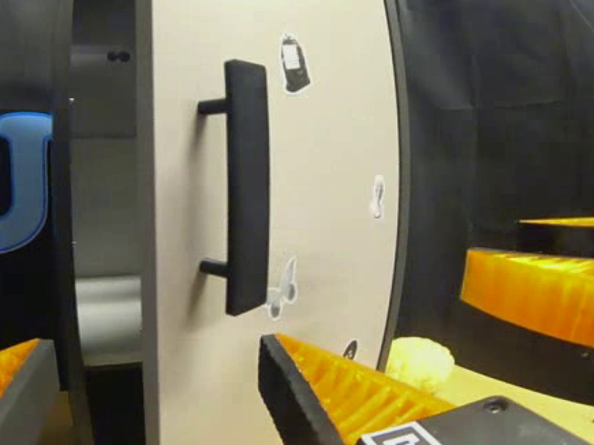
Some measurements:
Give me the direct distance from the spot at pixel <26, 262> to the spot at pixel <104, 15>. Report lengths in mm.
536 millimeters.
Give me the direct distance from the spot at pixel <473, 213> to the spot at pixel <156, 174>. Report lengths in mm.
1245 millimeters.
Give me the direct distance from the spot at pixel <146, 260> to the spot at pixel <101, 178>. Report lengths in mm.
497 millimeters.
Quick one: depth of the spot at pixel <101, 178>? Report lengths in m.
0.619 meters.
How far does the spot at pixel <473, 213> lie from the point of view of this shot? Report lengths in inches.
50.0 inches.
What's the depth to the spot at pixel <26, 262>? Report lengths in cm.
70.5 centimeters.
